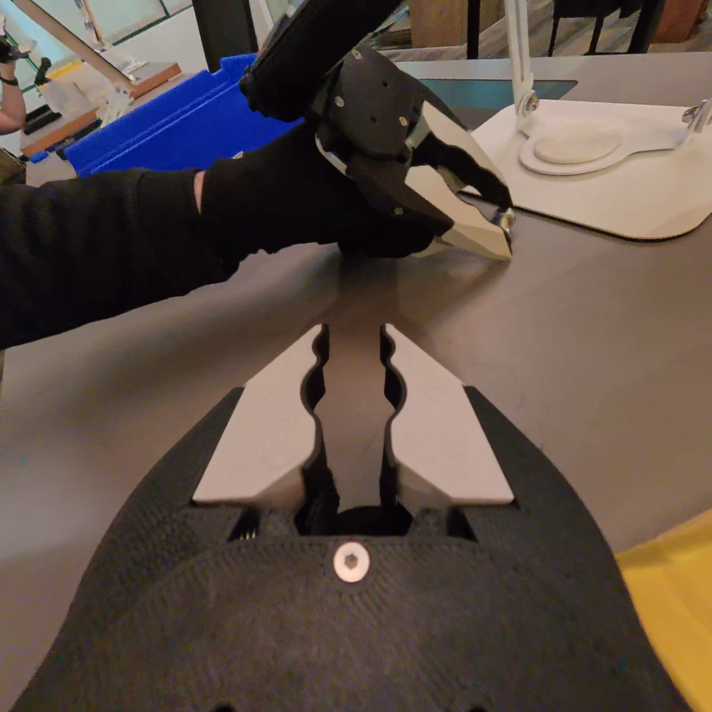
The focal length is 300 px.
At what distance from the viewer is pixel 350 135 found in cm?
15.7

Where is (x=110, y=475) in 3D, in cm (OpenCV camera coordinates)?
(-17.8, 8.7, 21.6)

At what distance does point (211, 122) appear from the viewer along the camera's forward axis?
34.1 centimetres

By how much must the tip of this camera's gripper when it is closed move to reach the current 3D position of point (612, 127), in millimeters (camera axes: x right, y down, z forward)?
(221, -182, 105)

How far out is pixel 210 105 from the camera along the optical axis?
331 millimetres

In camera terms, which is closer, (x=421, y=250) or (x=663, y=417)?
(x=663, y=417)

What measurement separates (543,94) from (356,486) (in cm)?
47.0

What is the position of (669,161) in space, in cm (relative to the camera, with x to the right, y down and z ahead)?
(24.0, -14.9, 22.8)

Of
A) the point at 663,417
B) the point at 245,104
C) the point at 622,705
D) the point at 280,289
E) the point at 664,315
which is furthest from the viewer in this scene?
the point at 245,104

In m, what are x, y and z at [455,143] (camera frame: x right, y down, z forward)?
(0.067, -0.143, 0.201)

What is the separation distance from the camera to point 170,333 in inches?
11.45

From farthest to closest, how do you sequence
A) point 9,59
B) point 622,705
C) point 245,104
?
point 9,59
point 245,104
point 622,705

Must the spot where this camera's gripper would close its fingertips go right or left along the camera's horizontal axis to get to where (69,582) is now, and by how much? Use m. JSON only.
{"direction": "left", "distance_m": 0.174}

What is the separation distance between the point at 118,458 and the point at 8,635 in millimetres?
102

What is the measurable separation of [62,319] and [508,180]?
383 mm

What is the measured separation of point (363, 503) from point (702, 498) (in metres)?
0.147

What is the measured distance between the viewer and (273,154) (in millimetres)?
190

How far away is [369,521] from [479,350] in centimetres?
12.1

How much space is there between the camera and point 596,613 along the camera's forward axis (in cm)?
4.7

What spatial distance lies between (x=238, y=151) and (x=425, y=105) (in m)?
0.284

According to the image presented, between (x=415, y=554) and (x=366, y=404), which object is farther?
(x=366, y=404)

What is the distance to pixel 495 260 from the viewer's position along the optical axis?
0.750ft

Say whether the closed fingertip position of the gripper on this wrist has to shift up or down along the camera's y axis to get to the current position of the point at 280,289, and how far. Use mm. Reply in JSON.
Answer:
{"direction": "up", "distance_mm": 48}

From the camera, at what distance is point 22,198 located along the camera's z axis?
0.620 feet

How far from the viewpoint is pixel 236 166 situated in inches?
7.73

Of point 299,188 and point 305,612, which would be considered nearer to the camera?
point 305,612

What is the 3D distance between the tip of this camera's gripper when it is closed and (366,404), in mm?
61
